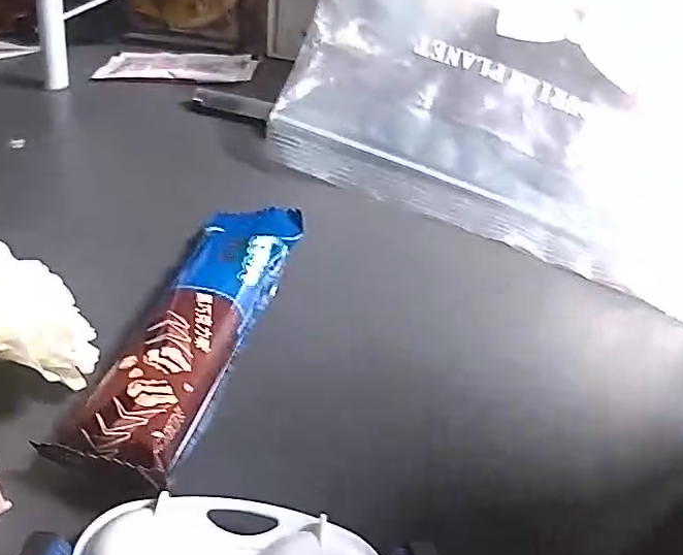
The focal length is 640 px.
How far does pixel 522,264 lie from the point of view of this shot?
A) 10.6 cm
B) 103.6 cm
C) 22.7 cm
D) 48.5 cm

C

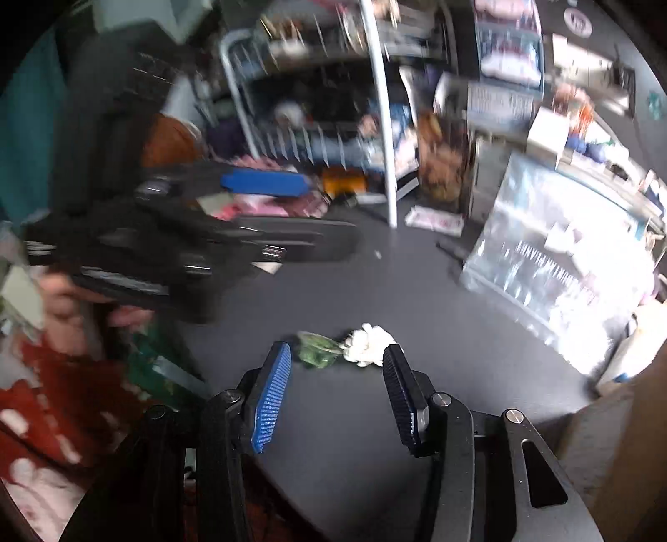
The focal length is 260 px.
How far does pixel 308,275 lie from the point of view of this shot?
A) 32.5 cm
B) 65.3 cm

A

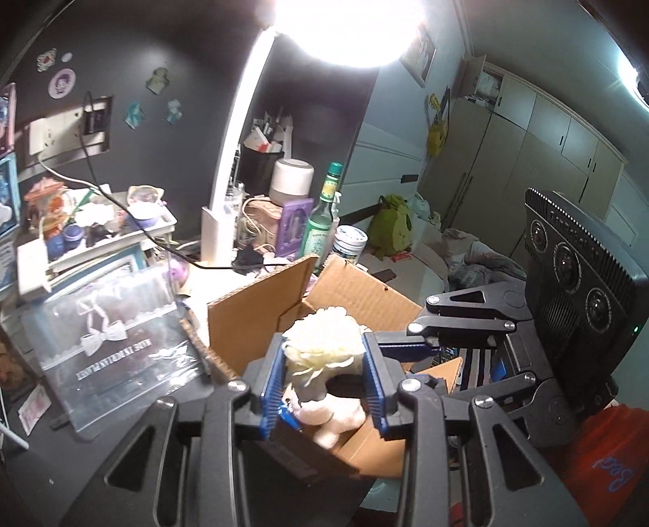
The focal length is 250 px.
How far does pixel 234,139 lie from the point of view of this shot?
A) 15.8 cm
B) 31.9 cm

B

